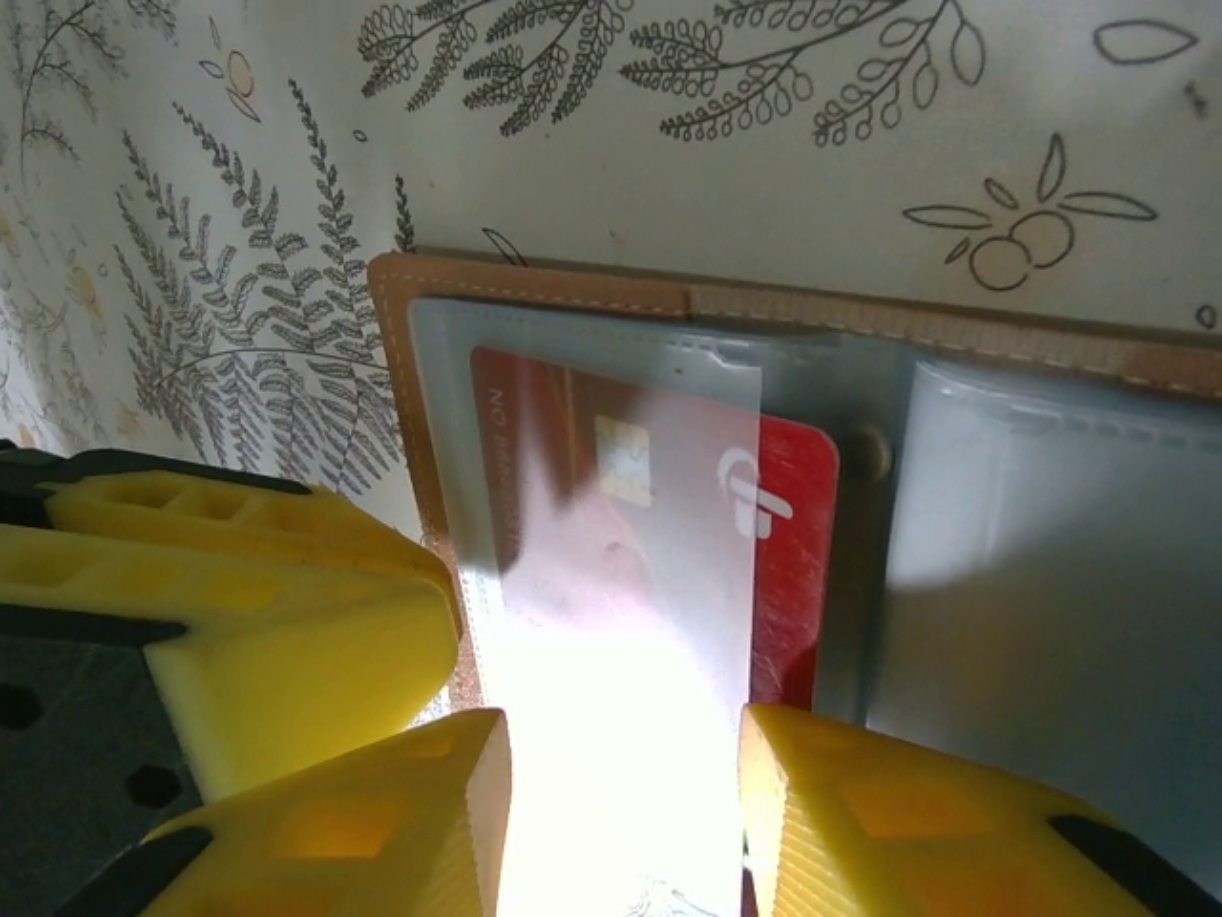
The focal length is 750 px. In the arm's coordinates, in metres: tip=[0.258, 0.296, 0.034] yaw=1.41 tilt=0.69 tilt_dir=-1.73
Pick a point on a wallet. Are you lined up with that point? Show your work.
Wallet: pixel (1020, 593)
Where the gripper would land if it went straight down: (705, 665)
Gap right in the picture ≈ 0.036 m
Gap up in the picture ≈ 0.027 m
Picture right, in the arm's axes = (cos(yaw), sin(yaw)) = (cos(1.41), sin(1.41)) = (0.160, 0.987)
Picture up, in the arm's axes = (-sin(yaw), cos(yaw)) = (-0.987, 0.160)
Move = gap right · picture right + gap up · picture up = 0.036 · (0.160, 0.987) + 0.027 · (-0.987, 0.160) = (-0.021, 0.040) m
New position = tip + move = (0.258, 0.296) + (-0.021, 0.040) = (0.237, 0.336) m
Length of the move = √((-0.021)² + 0.040²) = 0.045 m
Lined up (within 0.02 m)? 0.045 ≥ 0.02, so no
